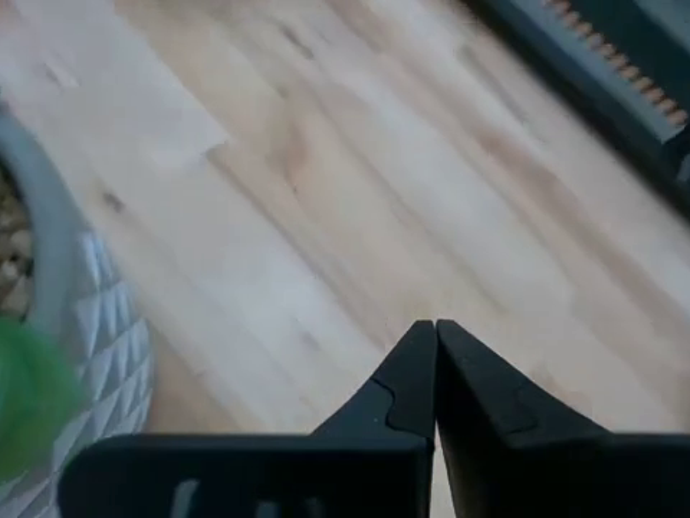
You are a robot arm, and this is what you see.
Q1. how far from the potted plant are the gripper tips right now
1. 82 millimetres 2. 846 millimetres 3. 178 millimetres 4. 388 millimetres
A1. 1

